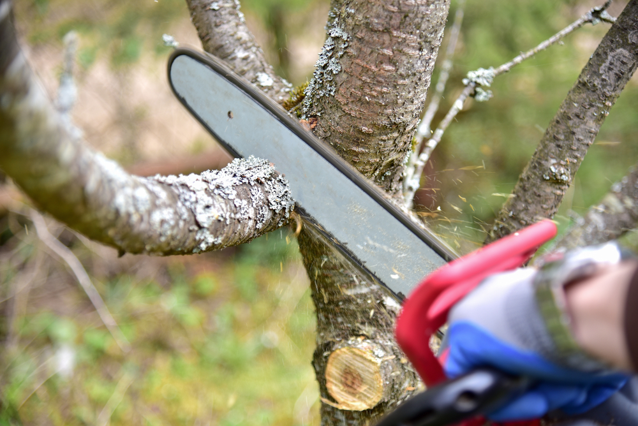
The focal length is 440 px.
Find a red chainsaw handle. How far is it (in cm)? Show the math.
Position in the image: (455, 289)
Opposite edges: (401, 347), (548, 220)
Size in pixels = √((548 − 401)² + (347 − 220)²) = 194 px
Real size ≈ 15.7 cm
Distance = focal length × real size ÷ size in pixels = 440 × 15.7 ÷ 194 = 35.6 cm
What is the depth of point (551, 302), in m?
0.298
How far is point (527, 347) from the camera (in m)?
0.311
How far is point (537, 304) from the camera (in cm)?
30.8
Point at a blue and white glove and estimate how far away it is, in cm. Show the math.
Position in the image: (523, 350)
Opposite edges: (459, 301), (594, 406)
Size in pixels = √((594 − 459)² + (406 − 301)²) = 171 px
Real size ≈ 12.7 cm
Distance = focal length × real size ÷ size in pixels = 440 × 12.7 ÷ 171 = 32.7 cm
